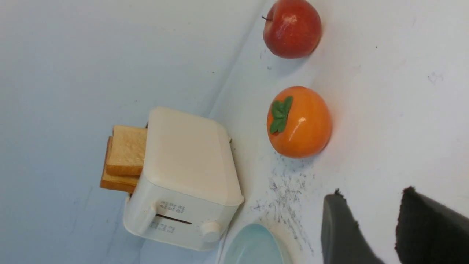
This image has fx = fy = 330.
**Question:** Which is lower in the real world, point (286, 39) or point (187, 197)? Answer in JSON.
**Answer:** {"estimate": "point (286, 39)"}

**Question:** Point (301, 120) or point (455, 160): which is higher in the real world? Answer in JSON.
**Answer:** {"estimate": "point (301, 120)"}

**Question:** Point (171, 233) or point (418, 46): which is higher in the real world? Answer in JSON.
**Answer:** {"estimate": "point (171, 233)"}

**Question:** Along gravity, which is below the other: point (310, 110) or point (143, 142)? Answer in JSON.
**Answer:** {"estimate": "point (310, 110)"}

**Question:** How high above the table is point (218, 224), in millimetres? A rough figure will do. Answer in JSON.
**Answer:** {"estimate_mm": 37}

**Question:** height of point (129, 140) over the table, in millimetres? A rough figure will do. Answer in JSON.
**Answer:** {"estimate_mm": 194}

